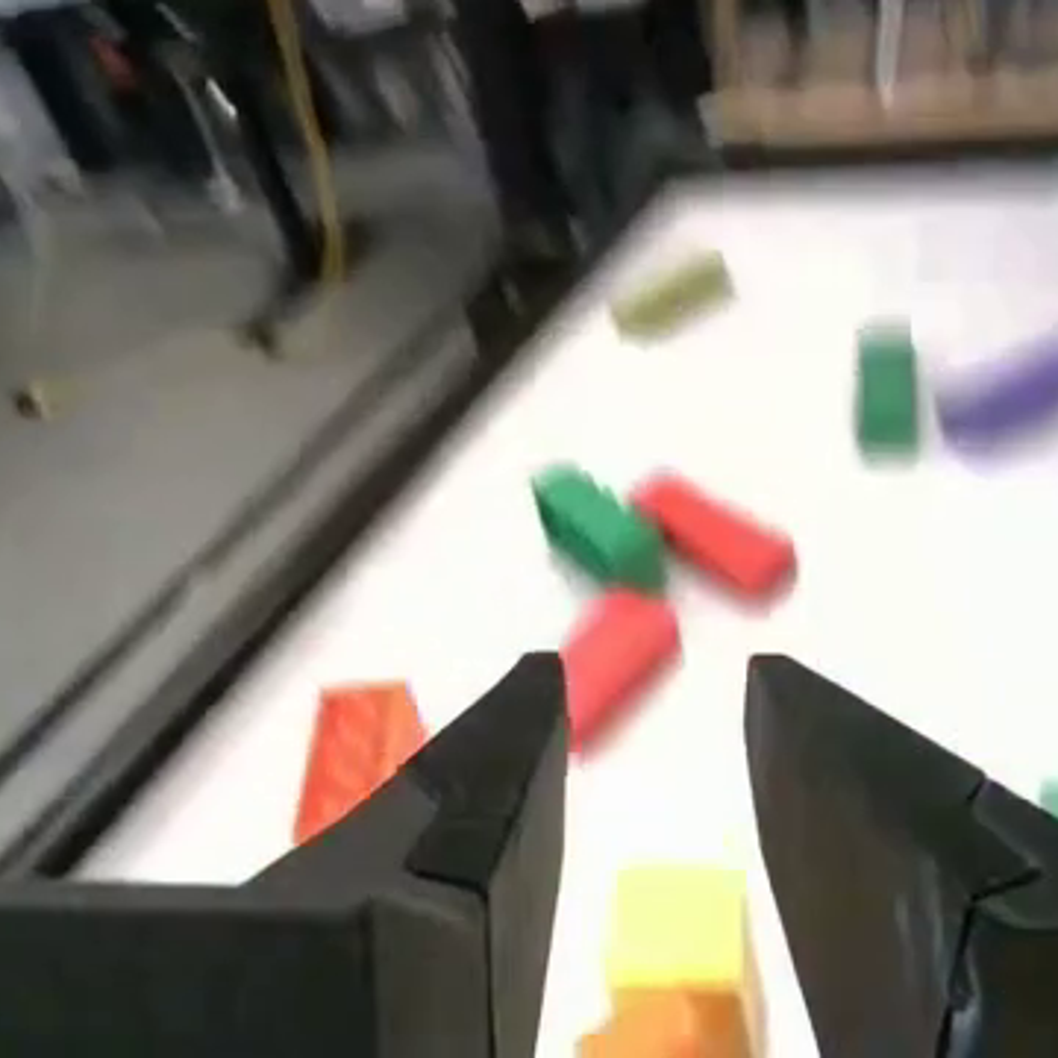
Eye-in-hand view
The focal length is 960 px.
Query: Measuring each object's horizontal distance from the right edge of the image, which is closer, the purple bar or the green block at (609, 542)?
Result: The purple bar
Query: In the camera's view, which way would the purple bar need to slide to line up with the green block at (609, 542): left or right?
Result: Left
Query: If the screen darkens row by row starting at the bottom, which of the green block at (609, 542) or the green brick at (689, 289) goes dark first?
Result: The green block
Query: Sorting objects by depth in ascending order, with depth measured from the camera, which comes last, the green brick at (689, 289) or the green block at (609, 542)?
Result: The green brick
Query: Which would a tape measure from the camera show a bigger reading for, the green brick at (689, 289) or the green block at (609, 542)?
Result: The green brick
